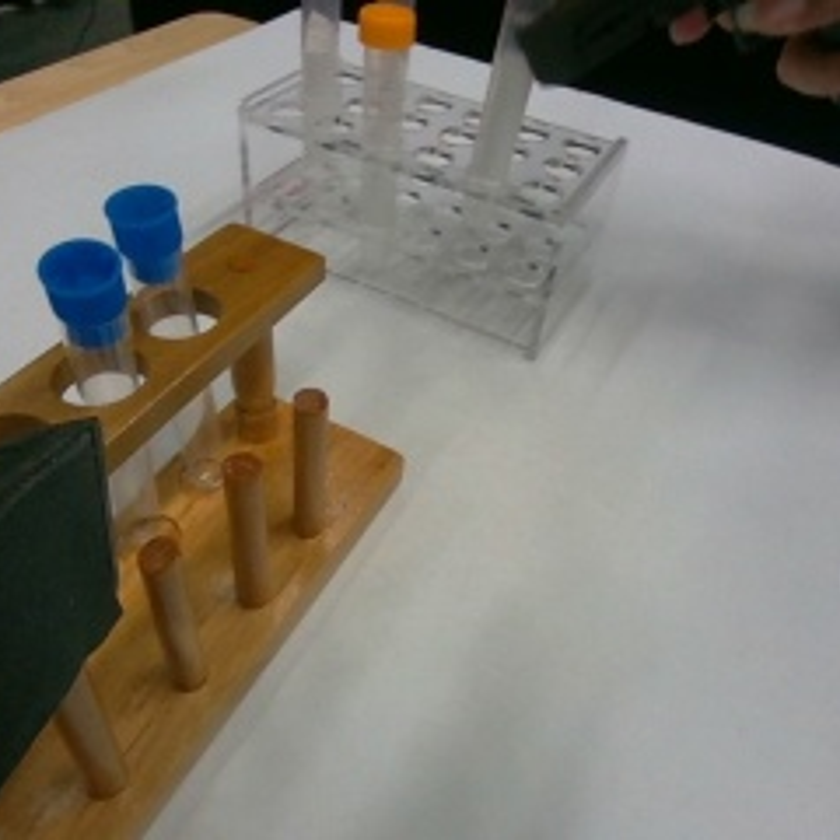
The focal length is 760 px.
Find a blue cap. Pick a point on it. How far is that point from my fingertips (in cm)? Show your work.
Where the fingertips would meet: pixel (474, 471), depth ≈ 11.4 cm
Blue cap: pixel (145, 201), depth ≈ 17.4 cm
Ahead = object depth - fingertip depth = 17.4 - 11.4 = 6.0 cm
Right of the fingertips ≈ -7.0 cm
Down from the fingertips ≈ -5.8 cm
Straight-line distance = sqrt(ahead^2 + right^2 + down^2) = sqrt(6.0^2 + (-7.0)^2 + (-5.8)^2) = 10.9 cm
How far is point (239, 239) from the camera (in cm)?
23.1
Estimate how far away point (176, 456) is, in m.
0.249
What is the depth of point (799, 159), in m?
0.502
